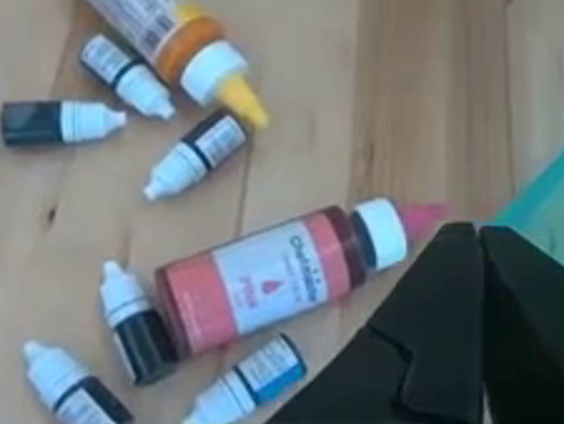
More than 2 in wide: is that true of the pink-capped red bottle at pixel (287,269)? nope
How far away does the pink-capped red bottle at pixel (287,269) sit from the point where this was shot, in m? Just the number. 0.309
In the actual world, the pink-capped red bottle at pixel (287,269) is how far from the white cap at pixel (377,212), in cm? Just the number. 4.4
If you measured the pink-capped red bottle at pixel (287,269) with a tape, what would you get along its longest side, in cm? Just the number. 12.5
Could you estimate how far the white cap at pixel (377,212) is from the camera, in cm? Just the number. 33.0
